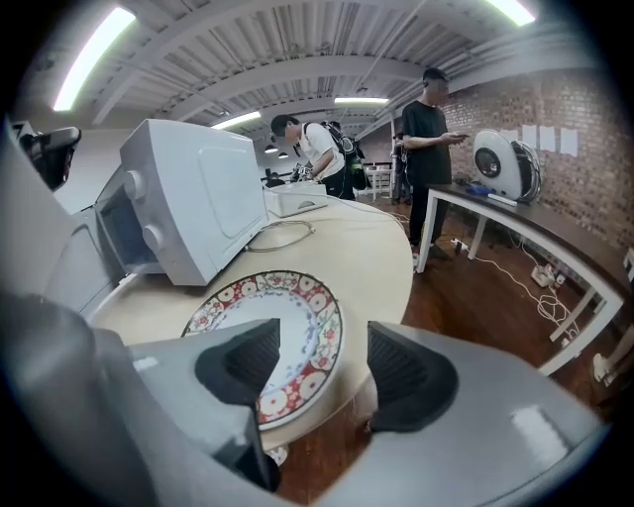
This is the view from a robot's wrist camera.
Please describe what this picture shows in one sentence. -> A gripper reaches towards a decorated plate on a light-coloured table beside a white appliance, while people stand in the background of a room with a brick wall and a wooden floor.
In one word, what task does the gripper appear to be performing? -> Grasping
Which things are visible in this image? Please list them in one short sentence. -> The image shows gripper jaws, a patterned plate, a white microwave-like appliance, tables, cables, people, ceiling lights and a brick wall.
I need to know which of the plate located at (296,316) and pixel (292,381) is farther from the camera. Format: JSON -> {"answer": "plate located at (296,316)"}
